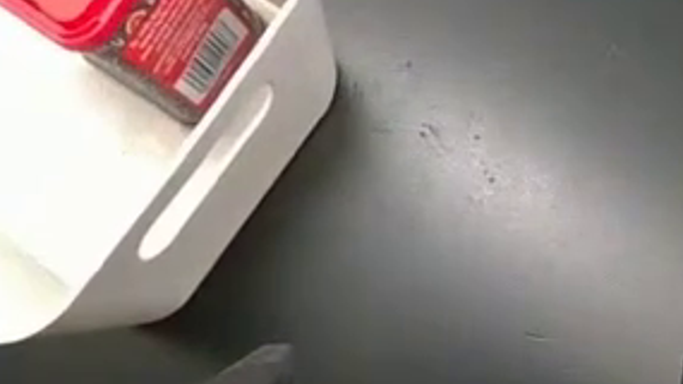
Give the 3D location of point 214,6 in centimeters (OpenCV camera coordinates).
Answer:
(-3.6, -5.3, 23.8)

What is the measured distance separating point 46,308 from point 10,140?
7.8cm

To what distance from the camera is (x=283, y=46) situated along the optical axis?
0.207 m

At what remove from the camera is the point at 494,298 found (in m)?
0.251

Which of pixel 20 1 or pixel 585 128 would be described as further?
pixel 585 128

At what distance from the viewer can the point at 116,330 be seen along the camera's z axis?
27.6 centimetres

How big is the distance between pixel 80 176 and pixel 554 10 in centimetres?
17.6

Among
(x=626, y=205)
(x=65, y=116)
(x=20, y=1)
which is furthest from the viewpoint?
(x=65, y=116)

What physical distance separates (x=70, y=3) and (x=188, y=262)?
83 mm

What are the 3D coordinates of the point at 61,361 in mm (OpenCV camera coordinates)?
(-96, 59, 278)

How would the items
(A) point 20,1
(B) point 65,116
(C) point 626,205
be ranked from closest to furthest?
(A) point 20,1 < (C) point 626,205 < (B) point 65,116

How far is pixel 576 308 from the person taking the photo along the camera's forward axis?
245mm

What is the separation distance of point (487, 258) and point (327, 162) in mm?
65

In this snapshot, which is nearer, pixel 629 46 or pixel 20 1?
pixel 20 1

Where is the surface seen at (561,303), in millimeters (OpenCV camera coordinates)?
(72, 36, 246)

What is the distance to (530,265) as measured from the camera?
25.1 centimetres

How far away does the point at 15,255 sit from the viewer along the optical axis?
0.281 meters

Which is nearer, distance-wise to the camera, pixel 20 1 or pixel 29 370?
pixel 20 1

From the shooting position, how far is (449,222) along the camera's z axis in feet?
0.855

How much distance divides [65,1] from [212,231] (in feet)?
0.260

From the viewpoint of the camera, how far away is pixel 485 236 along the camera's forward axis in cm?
25.7

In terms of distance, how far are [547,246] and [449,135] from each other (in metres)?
0.050

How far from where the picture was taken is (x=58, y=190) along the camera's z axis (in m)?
0.288
